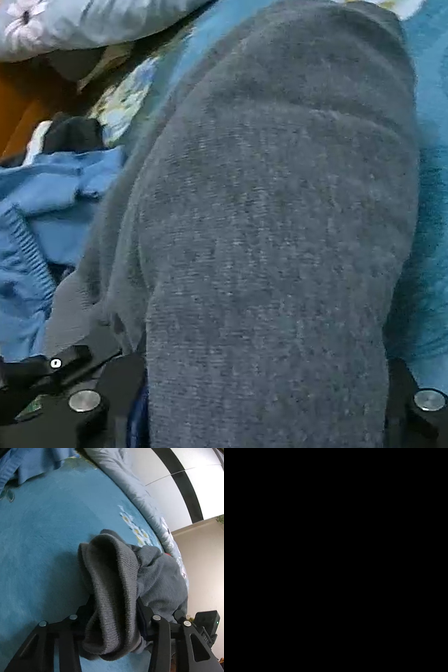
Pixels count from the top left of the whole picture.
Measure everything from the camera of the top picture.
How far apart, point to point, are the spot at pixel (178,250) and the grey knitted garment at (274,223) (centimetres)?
~2.4 cm.

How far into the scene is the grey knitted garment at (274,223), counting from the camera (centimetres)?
~9.7 cm.

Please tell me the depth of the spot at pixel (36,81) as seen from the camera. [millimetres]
~875 mm.

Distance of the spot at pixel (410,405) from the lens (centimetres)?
~7.5 cm.

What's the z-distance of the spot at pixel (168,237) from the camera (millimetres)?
~105 mm.

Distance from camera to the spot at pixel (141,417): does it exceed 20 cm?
No.

